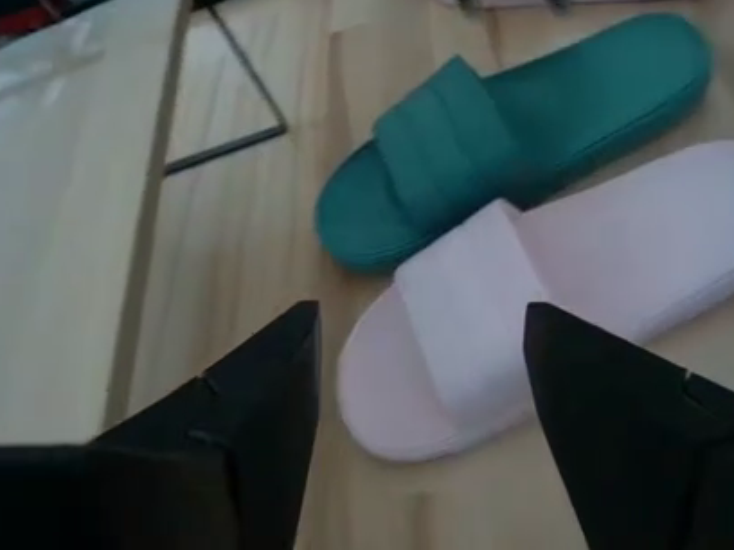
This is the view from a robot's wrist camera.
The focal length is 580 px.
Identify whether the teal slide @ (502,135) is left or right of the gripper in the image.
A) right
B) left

A) right

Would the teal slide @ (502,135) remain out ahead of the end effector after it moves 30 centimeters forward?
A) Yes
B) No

B) No

